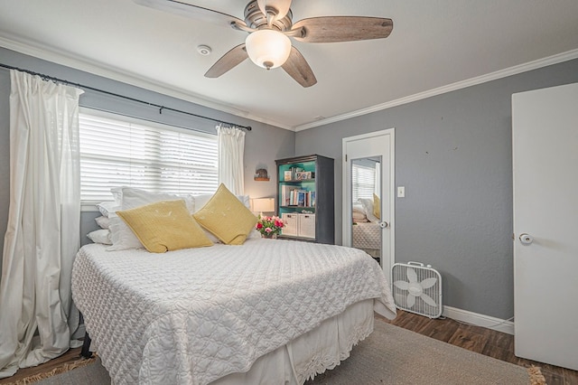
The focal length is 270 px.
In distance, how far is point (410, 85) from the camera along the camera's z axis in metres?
2.87

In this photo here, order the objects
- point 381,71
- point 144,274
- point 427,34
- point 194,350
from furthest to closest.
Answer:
point 381,71 → point 427,34 → point 144,274 → point 194,350

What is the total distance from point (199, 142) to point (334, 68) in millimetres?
1824

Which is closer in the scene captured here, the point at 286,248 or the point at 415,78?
the point at 286,248

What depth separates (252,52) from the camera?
1.60 meters

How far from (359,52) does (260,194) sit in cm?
232

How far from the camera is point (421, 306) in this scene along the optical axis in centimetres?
290

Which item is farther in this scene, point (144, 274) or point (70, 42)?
point (70, 42)

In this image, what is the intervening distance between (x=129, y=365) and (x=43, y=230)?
174 centimetres

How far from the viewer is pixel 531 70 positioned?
96.0 inches

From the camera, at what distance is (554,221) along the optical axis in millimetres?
2031

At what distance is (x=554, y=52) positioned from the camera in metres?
2.25

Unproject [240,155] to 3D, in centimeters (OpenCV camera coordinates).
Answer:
(-65, -49, 362)

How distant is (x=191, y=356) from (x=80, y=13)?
2.22 meters

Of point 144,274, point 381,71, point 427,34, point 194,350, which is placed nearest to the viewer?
point 194,350

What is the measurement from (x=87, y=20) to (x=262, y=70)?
4.40ft

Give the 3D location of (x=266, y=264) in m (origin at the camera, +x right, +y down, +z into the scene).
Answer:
(-0.14, 0.44, 1.66)

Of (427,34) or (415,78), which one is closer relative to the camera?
(427,34)

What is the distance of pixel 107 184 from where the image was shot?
8.53 ft

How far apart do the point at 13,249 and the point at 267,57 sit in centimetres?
231

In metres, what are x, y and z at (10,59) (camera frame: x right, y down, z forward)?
(-2.18, -1.04, 2.11)

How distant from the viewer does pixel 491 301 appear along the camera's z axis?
2588mm

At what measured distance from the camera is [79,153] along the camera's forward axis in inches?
92.4
